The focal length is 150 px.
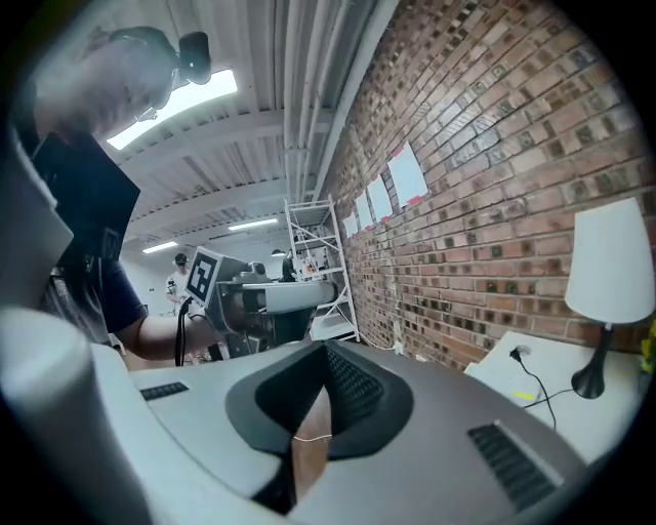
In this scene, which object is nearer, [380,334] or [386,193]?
[386,193]

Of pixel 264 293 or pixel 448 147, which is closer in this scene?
pixel 264 293

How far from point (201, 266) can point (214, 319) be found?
0.064 m

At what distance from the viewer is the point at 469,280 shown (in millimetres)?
477

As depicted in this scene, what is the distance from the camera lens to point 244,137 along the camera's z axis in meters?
1.370

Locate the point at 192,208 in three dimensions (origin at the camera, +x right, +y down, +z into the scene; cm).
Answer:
(-274.4, -105.5, 248.9)

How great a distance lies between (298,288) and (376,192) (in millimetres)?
1043

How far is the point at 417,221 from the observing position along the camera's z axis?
705 mm

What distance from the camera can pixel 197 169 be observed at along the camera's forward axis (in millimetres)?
1808

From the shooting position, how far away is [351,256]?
5.524 feet

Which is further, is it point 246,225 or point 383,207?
point 246,225

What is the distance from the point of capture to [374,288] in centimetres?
127.7

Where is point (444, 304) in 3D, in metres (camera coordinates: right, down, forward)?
(0.547, 0.204, 0.610)

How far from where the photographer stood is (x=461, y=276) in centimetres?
51.3

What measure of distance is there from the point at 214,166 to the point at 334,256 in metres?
2.403

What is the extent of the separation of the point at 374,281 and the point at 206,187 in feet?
10.539

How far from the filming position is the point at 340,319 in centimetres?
225.4
